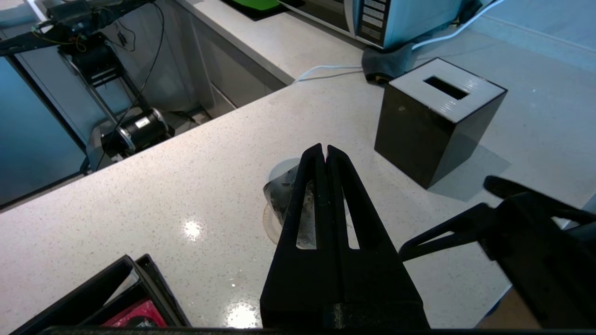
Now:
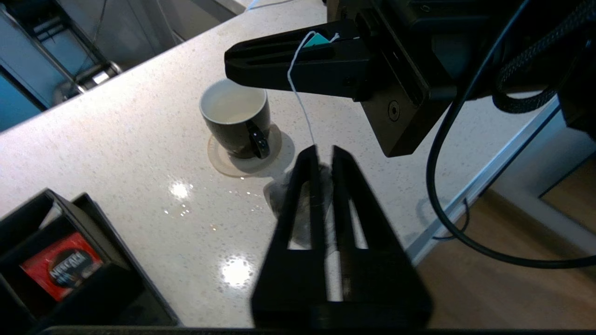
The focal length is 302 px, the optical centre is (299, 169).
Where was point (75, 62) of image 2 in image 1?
[118, 105]
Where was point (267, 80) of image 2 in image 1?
moved
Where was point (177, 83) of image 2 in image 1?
[232, 148]
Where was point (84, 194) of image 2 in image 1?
[147, 255]
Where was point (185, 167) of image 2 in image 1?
[240, 234]
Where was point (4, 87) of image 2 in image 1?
[51, 122]
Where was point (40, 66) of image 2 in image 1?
[85, 105]
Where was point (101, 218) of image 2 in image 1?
[160, 281]
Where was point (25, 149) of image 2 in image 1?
[90, 202]
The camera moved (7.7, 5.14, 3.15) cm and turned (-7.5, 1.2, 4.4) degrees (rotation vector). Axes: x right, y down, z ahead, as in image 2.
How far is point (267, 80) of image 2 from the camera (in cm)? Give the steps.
In image 1: it moved, so can't triangulate
Depth ≈ 16.3 cm
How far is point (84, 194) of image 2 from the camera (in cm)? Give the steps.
In image 1: (147, 255)
Lens distortion: small
Without the rotation = (147, 255) rotated by (7.5, -1.2, -4.4) degrees = (149, 226)
Shift in x = 149 − 84 = 65 px
Pixels from centre = 149 − 299 = -150 px
Depth = (focal length × move right − pixels from centre × move ahead) / shift = (302 × 7.7 − (-150) × 3.15) / 65 = (2325.4 − (-472.5)) / 65 = 2797.9 / 65 = 43.0 cm
